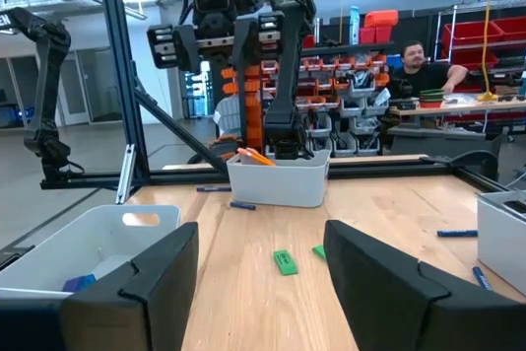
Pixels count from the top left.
offset to the blue pen near (477, 270), gripper frame = 278 mm right / 174 mm down / 211 mm forward
fingers to the pencil bin near (102, 240) forward along the gripper's pointing direction = 309 mm
end effector lateral offset to the pencil bin near (102, 240) = 199 mm left
gripper-frame up/down to the pencil bin near (102, 240) = 194 mm down
